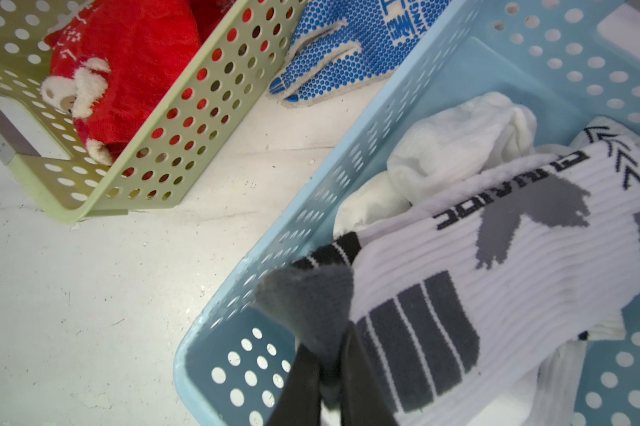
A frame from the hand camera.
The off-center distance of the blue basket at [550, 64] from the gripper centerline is 15.2 centimeters right.
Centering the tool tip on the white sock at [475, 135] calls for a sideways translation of 8.2 centimeters right.
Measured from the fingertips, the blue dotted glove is 22.6 centimeters away.
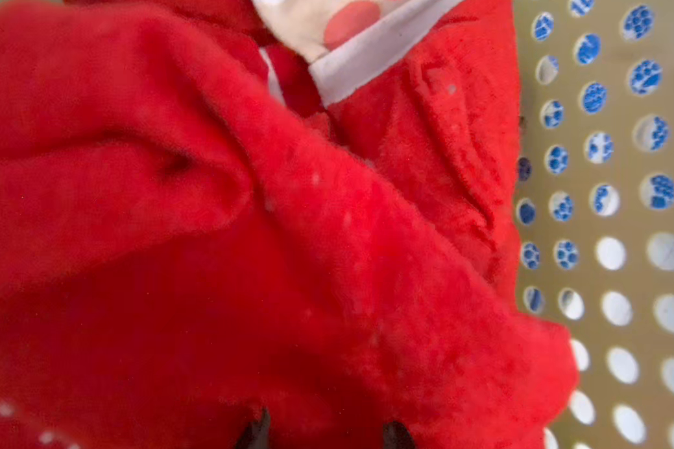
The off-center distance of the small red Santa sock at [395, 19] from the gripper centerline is 2.0 centimeters right.
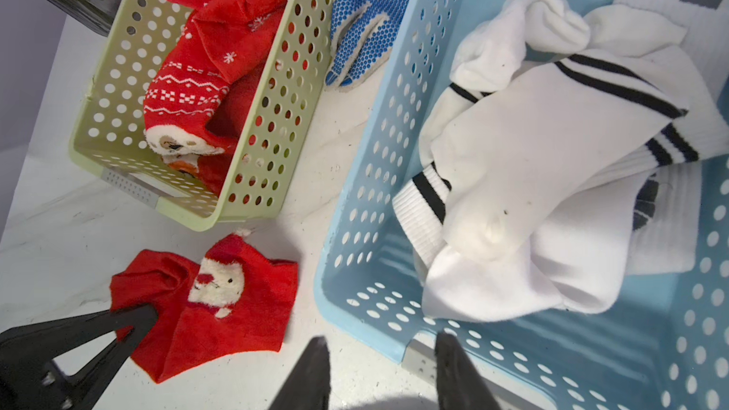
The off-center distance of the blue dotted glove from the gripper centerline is 1.1 centimeters left.
